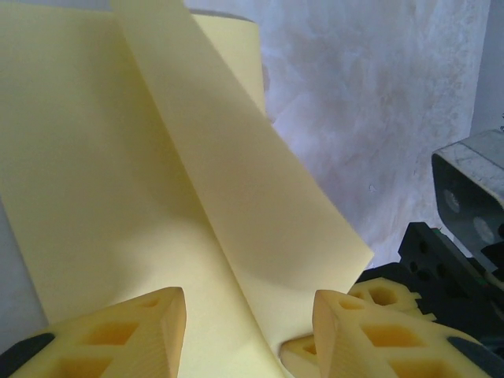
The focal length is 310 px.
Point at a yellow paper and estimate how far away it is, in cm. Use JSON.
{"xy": [111, 226], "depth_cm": 9.4}
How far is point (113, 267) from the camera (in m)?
0.096
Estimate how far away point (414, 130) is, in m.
0.304
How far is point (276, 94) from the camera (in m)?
0.142
